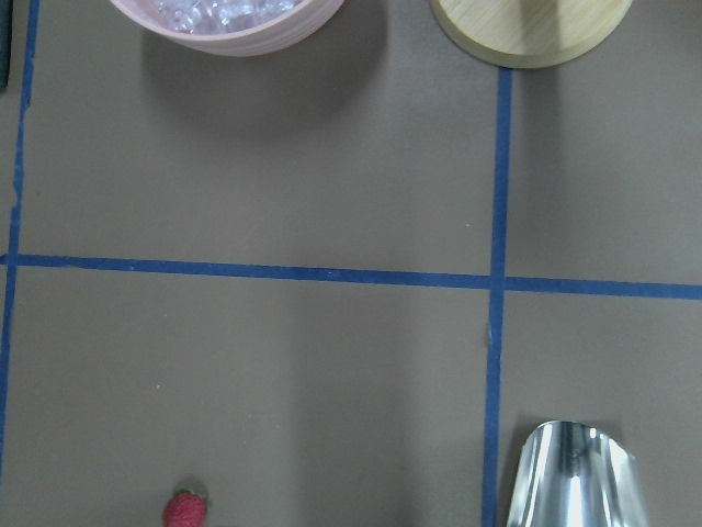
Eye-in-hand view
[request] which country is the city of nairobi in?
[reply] kenya
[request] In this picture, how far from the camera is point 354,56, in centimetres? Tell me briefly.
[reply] I'd estimate 39.2 centimetres.
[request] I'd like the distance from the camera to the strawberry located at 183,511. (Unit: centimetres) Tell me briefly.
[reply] About 37.6 centimetres from the camera.
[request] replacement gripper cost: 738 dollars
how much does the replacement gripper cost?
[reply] 738 dollars
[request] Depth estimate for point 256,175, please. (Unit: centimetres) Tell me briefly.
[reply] About 39.9 centimetres from the camera.
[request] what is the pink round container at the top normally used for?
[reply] holding food or small items
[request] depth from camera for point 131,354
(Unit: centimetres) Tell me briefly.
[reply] I'd estimate 40.9 centimetres.
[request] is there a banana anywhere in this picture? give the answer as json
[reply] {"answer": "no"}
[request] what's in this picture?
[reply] a grey surface marked with blue lines, with a pink bowl of clear chunks, a round wooden piece, a shiny metal object and a small red strawberry-like item on it.
